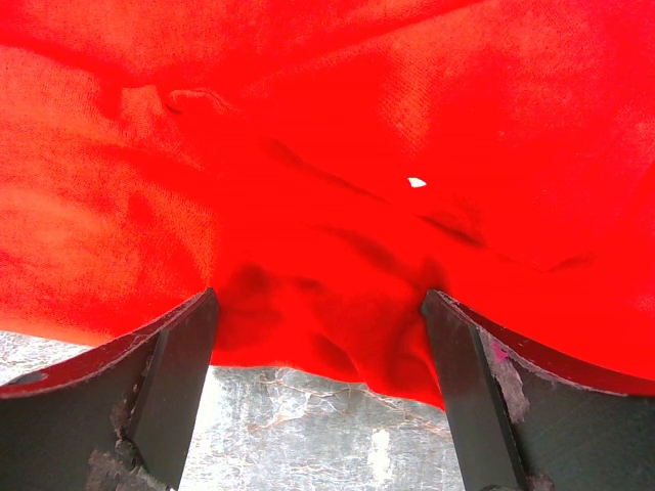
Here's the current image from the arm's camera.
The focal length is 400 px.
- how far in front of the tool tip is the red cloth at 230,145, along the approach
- roughly 4.1 centimetres
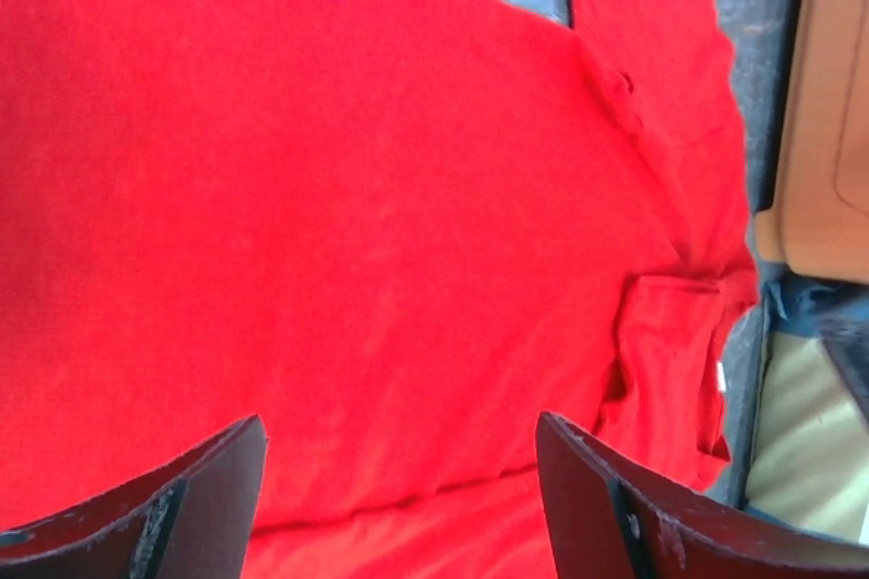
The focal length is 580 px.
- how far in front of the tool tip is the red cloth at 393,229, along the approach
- roughly 13.0 centimetres
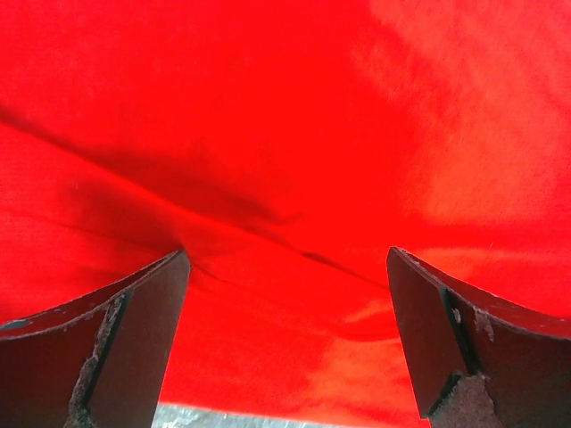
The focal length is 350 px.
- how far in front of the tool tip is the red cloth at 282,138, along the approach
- roughly 4.9 centimetres
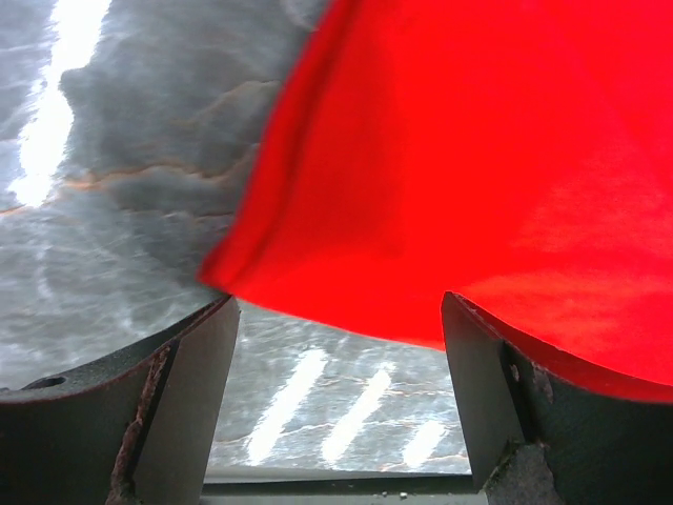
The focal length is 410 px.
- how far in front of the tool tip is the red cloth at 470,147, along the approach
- roughly 4.3 centimetres
